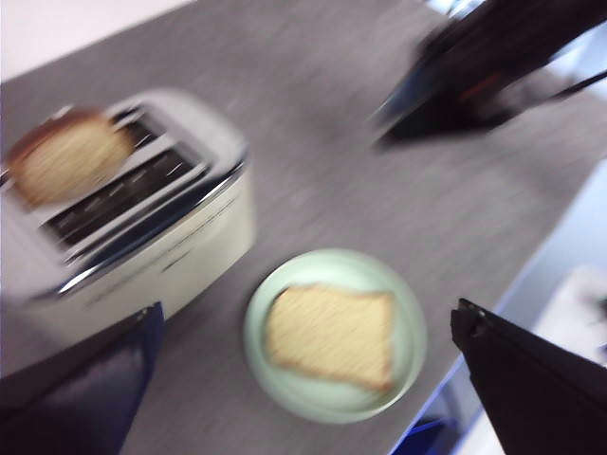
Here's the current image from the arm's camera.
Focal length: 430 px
Which side edge of the image, left or right, would the toaster reach first if pushed sideways along the shortest route out?
A. left
B. right
-> A
Imagine wiping the image blank with a sideways stroke beginning at the left border. Does the toaster vanish ahead of the centre point?
A. no
B. yes
-> B
